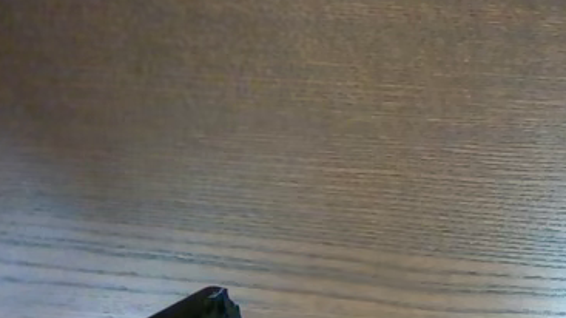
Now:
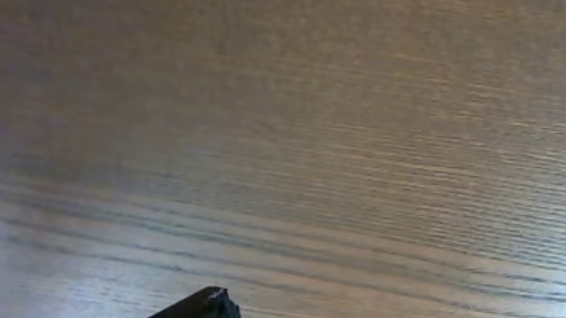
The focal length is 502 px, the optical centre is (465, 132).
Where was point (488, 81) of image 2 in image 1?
[398, 79]
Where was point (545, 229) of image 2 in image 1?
[473, 223]
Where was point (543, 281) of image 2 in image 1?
[478, 275]
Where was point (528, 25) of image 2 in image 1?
[430, 21]
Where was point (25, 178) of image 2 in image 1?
out of view
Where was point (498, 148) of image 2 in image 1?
[417, 146]
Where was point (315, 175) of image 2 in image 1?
[241, 187]
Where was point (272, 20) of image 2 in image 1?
[182, 38]
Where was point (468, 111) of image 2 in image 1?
[382, 112]
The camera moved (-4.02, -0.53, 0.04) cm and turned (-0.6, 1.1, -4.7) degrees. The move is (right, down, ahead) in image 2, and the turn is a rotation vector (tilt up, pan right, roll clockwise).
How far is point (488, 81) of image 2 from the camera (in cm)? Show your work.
In image 1: (398, 79)
Lens distortion: small
With the camera's turn undone = (398, 79) rotated by (0.6, -1.1, 4.7) degrees = (393, 68)
Disparity in x = 393 − 488 = -95 px
Pixels from centre = 393 − 465 = -72 px
Depth = (focal length × move right − pixels from centre × move ahead) ÷ disparity = (502 × (-4.02) − (-72) × 0.04) ÷ (-95) = (-2018.04 − (-2.88)) ÷ (-95) = -2015.16 ÷ (-95) = 21.2 cm
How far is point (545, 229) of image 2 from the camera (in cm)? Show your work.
In image 1: (473, 223)
Lens distortion: small
With the camera's turn undone = (473, 223) rotated by (0.6, -1.1, 4.7) degrees = (456, 218)
Disparity in x = 456 − 545 = -89 px
Pixels from centre = 456 − 465 = -9 px
Depth = (focal length × move right − pixels from centre × move ahead) ÷ disparity = (502 × (-4.02) − (-9) × 0.04) ÷ (-89) = (-2018.04 − (-0.36)) ÷ (-89) = -2017.68 ÷ (-89) = 22.7 cm
